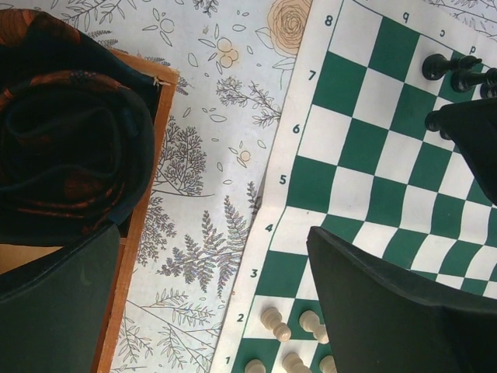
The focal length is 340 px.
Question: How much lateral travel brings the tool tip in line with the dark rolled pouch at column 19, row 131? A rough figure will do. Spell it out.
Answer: Left by eight centimetres.

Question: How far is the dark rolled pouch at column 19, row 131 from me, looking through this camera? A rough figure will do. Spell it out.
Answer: Fourteen centimetres.

